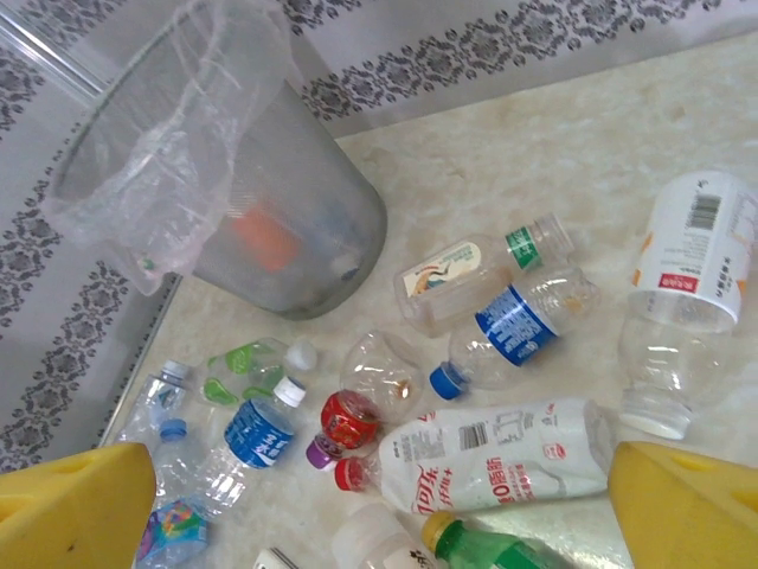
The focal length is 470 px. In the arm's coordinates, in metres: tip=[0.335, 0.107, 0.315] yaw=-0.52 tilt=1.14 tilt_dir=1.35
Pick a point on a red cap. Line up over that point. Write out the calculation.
Red cap: pixel (349, 474)
Spot straight below the gripper: (631, 561)
Error right in the image ≈ -0.210 m
Error up in the image ≈ 0.077 m
Image right, in the arm's axes = (cos(yaw), sin(yaw)) = (cos(-0.52), sin(-0.52)) = (0.868, -0.497)
Image up, in the arm's axes = (-sin(yaw), cos(yaw)) = (0.497, 0.868)
Move = error right × image right + error up × image up = -0.210 × (0.868, -0.497) + 0.077 × (0.497, 0.868) = (-0.144, 0.171) m
New position = tip + move = (0.335, 0.107) + (-0.144, 0.171) = (0.191, 0.278) m
Distance to move = √((-0.144)² + 0.171²) = 0.224 m
Lined up before moving (within 0.02 m)? 0.224 ≥ 0.02, so no
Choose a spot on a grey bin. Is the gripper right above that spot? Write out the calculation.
Grey bin: pixel (320, 227)
Spot straight below the gripper: (631, 561)
Error right in the image ≈ -0.198 m
Error up in the image ≈ 0.308 m
Image right, in the arm's axes = (cos(yaw), sin(yaw)) = (cos(-0.52), sin(-0.52)) = (0.868, -0.497)
Image up, in the arm's axes = (-sin(yaw), cos(yaw)) = (0.497, 0.868)
Move = error right × image right + error up × image up = -0.198 × (0.868, -0.497) + 0.308 × (0.497, 0.868) = (-0.019, 0.366) m
New position = tip + move = (0.335, 0.107) + (-0.019, 0.366) = (0.316, 0.473) m
Distance to move = √((-0.019)² + 0.366²) = 0.366 m
Lined up (within 0.02 m)? 0.366 ≥ 0.02, so no
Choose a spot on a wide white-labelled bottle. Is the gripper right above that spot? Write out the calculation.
Wide white-labelled bottle: pixel (694, 285)
Spot straight below the gripper: (631, 561)
Error right in the image ≈ 0.090 m
Error up in the image ≈ 0.146 m
Image right, in the arm's axes = (cos(yaw), sin(yaw)) = (cos(-0.52), sin(-0.52)) = (0.868, -0.497)
Image up, in the arm's axes = (-sin(yaw), cos(yaw)) = (0.497, 0.868)
Move = error right × image right + error up × image up = 0.090 × (0.868, -0.497) + 0.146 × (0.497, 0.868) = (0.151, 0.082) m
New position = tip + move = (0.335, 0.107) + (0.151, 0.082) = (0.486, 0.189) m
Distance to move = √(0.151² + 0.082²) = 0.172 m
Lined up (within 0.02 m)? 0.172 ≥ 0.02, so no
